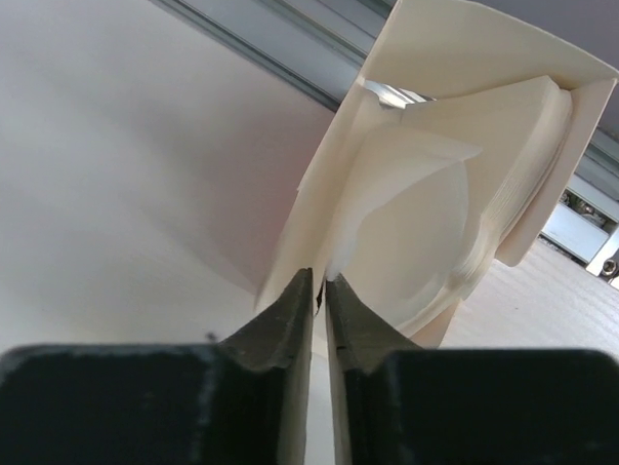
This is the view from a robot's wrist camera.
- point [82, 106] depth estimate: 21.2 cm
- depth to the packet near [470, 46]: 10.3 cm
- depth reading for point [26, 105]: 21.3 cm
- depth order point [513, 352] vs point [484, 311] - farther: point [484, 311]
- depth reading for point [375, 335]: 8.5 cm
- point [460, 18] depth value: 9.2 cm
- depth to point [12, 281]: 22.9 cm
